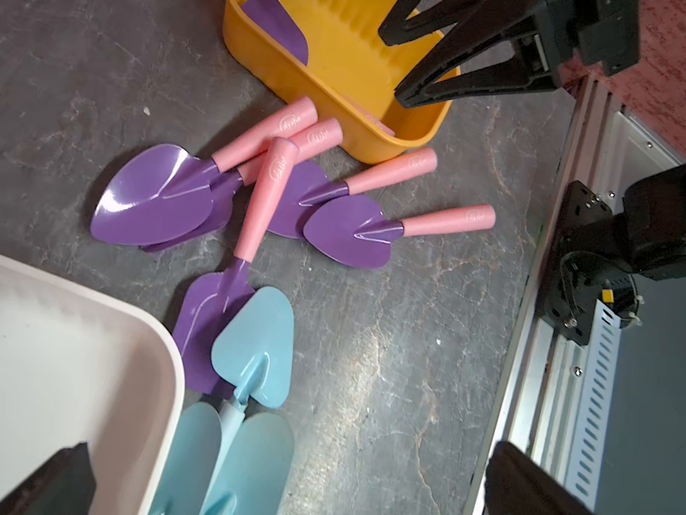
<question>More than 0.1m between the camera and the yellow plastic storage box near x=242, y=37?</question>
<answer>yes</answer>
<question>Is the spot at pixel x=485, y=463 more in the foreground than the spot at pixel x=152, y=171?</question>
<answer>no</answer>
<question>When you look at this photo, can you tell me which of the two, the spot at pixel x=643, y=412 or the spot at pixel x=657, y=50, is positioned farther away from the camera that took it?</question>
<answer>spot at pixel x=657, y=50</answer>
